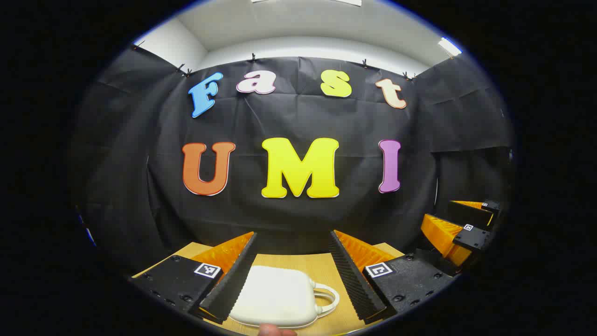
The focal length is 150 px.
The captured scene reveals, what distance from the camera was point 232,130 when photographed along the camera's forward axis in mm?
668

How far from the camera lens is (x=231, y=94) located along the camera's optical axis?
2.195 feet

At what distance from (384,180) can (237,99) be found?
3.021 feet

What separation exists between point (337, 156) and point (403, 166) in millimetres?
415

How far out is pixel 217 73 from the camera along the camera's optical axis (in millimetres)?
660

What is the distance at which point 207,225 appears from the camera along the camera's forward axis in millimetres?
646

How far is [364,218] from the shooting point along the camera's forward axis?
26.66 inches

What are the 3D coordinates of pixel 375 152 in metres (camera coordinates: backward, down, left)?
(-0.690, -0.101, -0.405)

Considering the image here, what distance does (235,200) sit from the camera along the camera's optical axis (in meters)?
0.662

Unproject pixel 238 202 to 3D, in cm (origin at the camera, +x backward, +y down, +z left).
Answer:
(-66.2, 18.1, 29.1)

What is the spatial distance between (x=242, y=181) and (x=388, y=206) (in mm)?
777

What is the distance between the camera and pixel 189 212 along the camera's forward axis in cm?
64.2

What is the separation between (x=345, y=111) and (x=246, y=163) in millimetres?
579

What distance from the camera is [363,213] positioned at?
677mm

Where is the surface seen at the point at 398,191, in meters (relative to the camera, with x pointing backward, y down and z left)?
(-0.682, 0.137, -0.563)

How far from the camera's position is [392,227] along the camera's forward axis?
26.64 inches

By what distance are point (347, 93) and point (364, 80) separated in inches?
8.02

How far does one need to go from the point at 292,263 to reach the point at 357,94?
1056 millimetres
